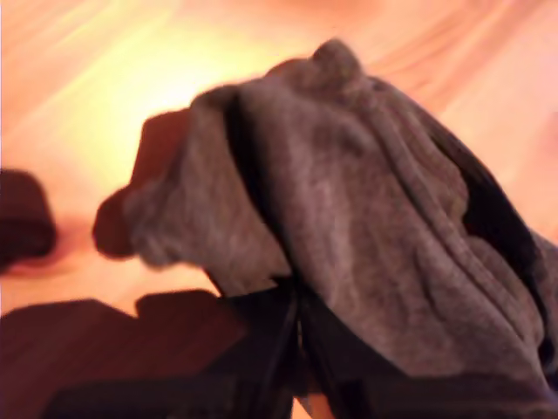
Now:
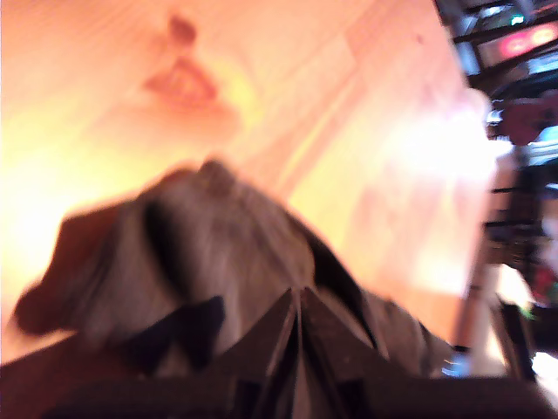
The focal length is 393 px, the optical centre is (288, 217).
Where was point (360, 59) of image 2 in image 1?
out of view
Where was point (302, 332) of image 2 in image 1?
on the gripper
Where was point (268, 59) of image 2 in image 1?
out of view
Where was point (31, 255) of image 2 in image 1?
[111, 159]
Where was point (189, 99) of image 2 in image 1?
out of view
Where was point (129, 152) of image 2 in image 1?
[228, 37]
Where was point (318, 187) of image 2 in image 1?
[491, 97]
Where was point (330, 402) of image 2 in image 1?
on the gripper
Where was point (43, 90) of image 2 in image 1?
out of view
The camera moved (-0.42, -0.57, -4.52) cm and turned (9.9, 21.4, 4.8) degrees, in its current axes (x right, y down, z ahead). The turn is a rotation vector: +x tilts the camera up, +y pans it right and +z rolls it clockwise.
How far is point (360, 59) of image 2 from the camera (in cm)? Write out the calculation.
Match in image 1: out of view, so can't triangulate
Estimated depth ≈ 30.4 cm
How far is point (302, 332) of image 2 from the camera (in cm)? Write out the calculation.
Match in image 1: it moves with the camera, so can't triangulate
Estimated depth ≈ 11.3 cm
